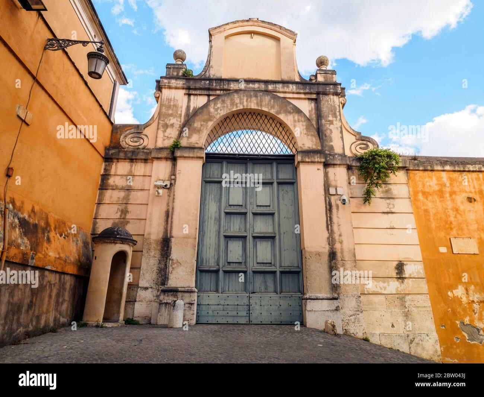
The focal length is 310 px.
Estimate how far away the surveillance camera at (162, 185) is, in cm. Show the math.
Edge pixels: (154, 184), (171, 185)
Real size ≈ 41.8 cm
Size in the image = √((171 − 154)² + (185 − 184)²) = 17 px
Distance from the camera = focal length × real size ÷ size in the image = 310 × 41.8 ÷ 17 = 762.2 cm
